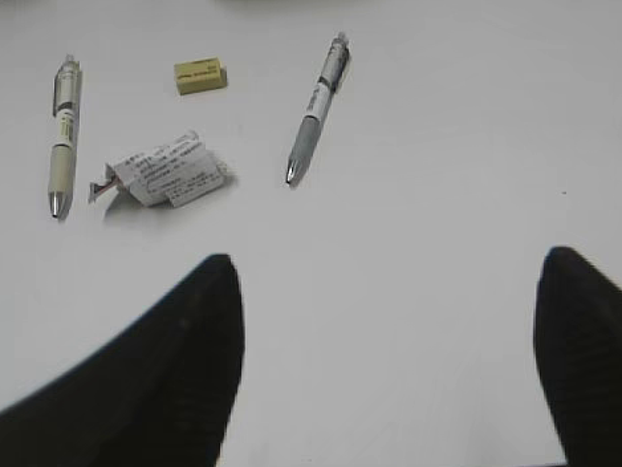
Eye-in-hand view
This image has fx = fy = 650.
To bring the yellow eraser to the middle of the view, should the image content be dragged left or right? right
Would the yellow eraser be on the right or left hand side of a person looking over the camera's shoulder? left
